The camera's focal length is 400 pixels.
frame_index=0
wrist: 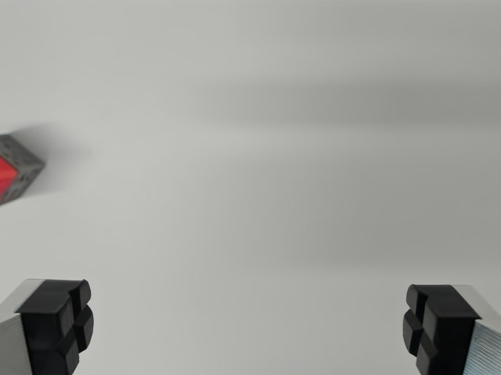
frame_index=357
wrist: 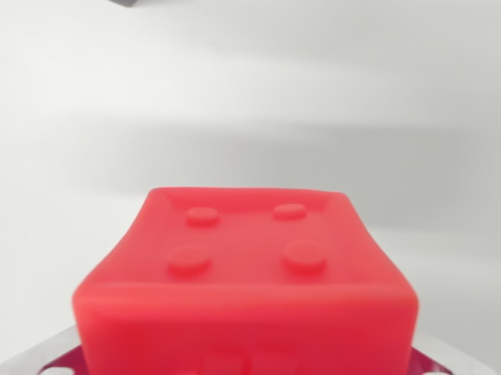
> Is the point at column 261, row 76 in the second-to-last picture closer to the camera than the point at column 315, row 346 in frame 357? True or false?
false
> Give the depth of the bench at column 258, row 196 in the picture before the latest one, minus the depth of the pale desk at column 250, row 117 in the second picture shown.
0.259 meters
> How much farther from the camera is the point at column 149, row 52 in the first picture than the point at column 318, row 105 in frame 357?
0.228 meters
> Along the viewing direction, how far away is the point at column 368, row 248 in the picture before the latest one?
0.482 meters
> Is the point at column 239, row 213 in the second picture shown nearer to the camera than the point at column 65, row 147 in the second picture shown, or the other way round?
the point at column 239, row 213 in the second picture shown
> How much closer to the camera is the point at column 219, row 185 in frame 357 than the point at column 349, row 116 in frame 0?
0.236 meters
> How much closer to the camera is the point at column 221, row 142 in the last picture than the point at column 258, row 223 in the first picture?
0.262 meters
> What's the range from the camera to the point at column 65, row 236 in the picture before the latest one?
0.463 meters
